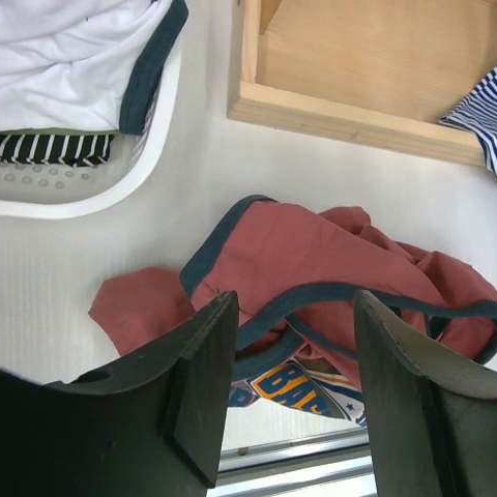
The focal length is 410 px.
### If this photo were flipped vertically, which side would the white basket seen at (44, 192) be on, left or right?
Left.

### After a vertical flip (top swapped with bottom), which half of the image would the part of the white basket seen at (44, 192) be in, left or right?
Left.

